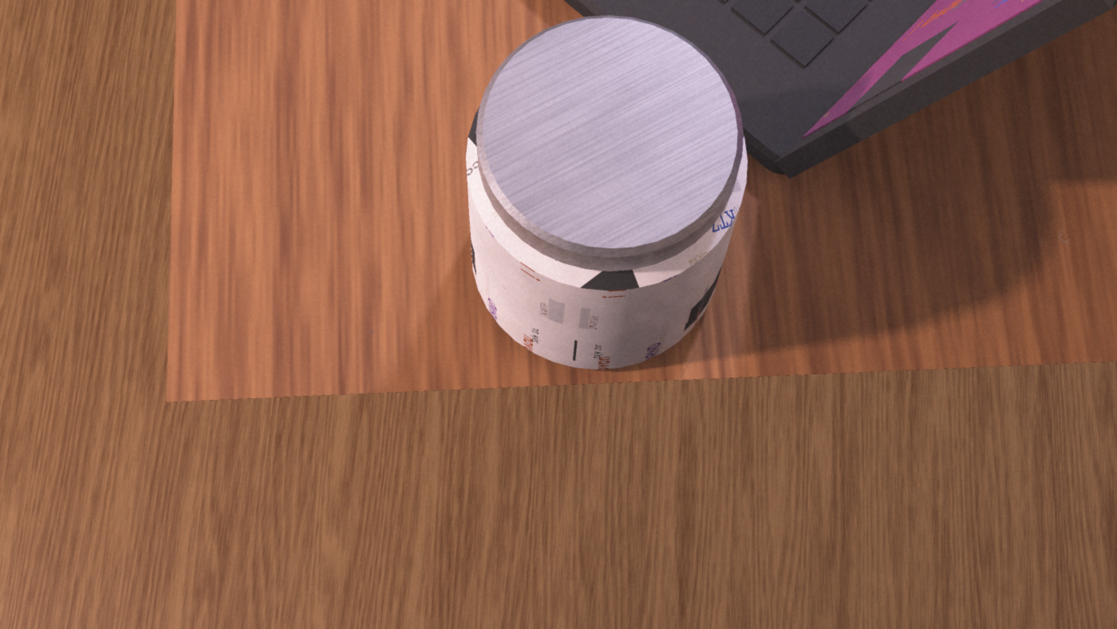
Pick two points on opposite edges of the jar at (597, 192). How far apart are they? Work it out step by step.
True span ≈ 8.4 cm
Opposite edges: (468, 200), (745, 183)
Span in the image = √((745 − 468)² + (200 − 183)²) = 278 px
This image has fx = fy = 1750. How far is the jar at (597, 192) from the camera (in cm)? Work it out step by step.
Distance from the camera = focal length × true span ÷ span in the image = 1750 × 8.4 ÷ 278 = 52.9 cm
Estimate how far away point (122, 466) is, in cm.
148.8
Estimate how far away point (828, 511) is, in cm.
148.9
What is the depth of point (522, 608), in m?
1.45
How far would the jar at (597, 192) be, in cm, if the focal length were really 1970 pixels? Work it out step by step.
Distance from the camera = focal length × true span ÷ span in the image = 1970 × 8.4 ÷ 278 = 59.5 cm
